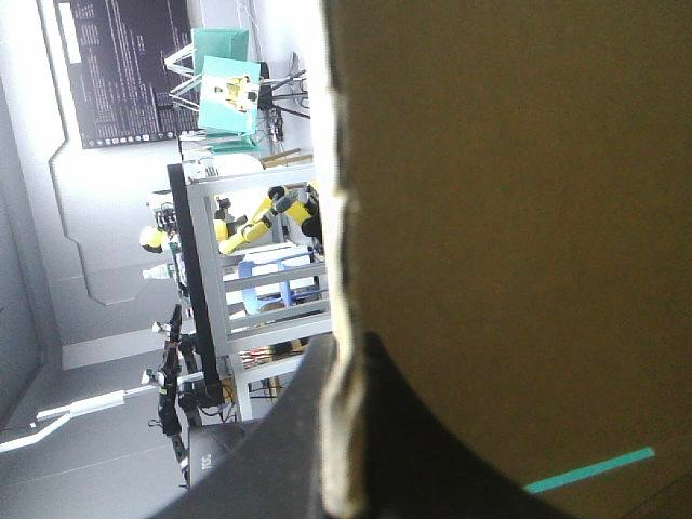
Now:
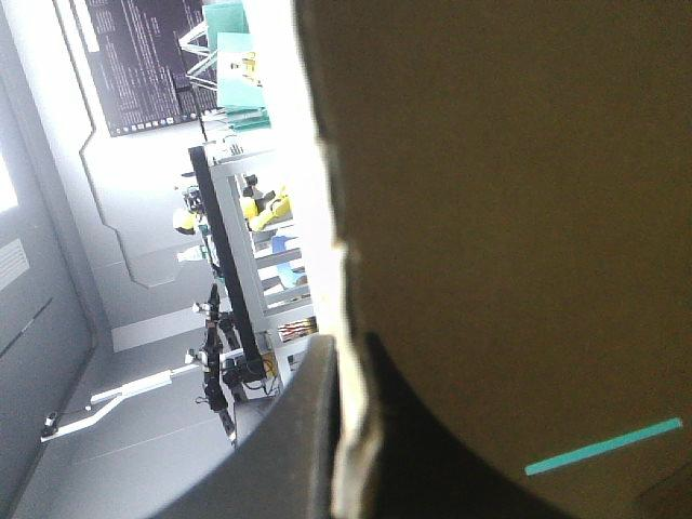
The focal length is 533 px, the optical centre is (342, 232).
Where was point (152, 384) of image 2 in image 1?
[104, 403]
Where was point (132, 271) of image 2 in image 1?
[91, 287]
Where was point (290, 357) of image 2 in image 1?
[249, 384]
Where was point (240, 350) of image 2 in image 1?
[199, 374]
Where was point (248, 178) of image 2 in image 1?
[220, 201]
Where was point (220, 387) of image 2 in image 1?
[175, 411]
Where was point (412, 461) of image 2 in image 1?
on the gripper
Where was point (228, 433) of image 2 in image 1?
[179, 459]
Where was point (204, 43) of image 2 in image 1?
[190, 65]
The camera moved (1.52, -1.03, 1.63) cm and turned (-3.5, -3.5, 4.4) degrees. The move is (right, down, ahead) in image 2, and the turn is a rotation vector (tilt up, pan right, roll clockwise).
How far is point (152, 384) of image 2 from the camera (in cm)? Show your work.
Match in image 1: (104, 403)
Lens distortion: small
Corrected for the turn = (104, 403) rotated by (3.5, 3.5, -4.4) degrees = (158, 380)
Shift in x = 158 - 152 = 6 px, too small to triangulate
Depth: about 205.1 cm
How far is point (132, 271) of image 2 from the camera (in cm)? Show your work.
Match in image 1: (91, 287)
Lens distortion: small
Corrected for the turn = (91, 287) rotated by (3.5, 3.5, -4.4) degrees = (134, 271)
Shift in x = 134 - 132 = 2 px, too small to triangulate
Depth: about 474.7 cm
